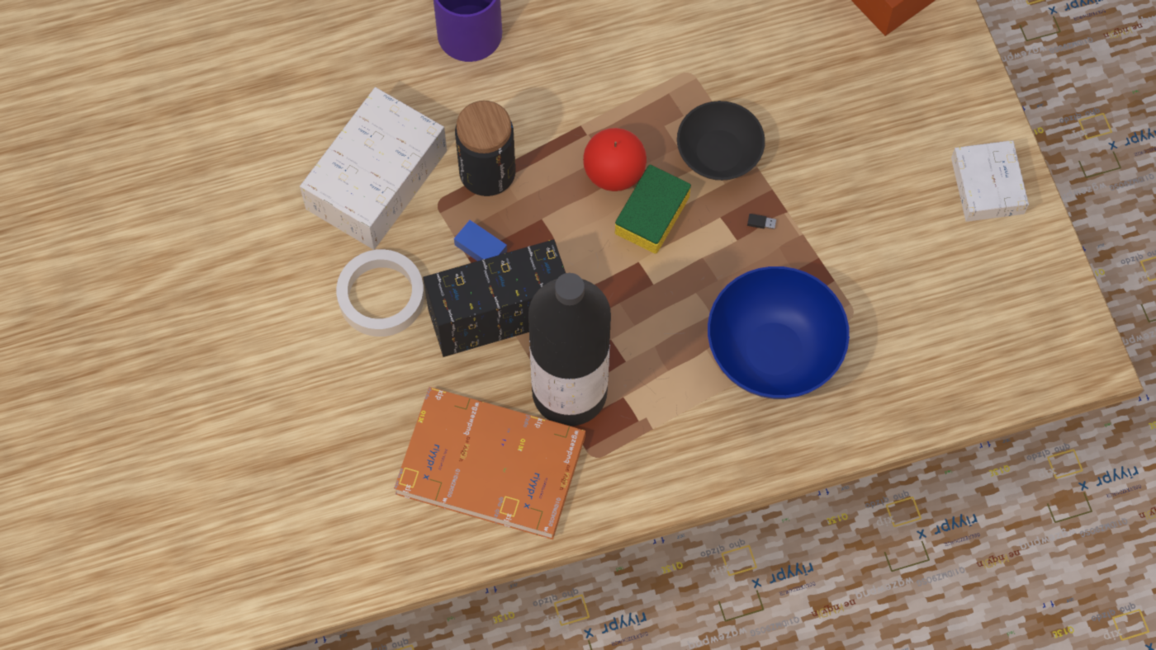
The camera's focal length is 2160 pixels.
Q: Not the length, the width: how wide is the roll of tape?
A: 0.3 ft
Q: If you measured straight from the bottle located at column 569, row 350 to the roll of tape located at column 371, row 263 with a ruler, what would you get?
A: 1.2 ft
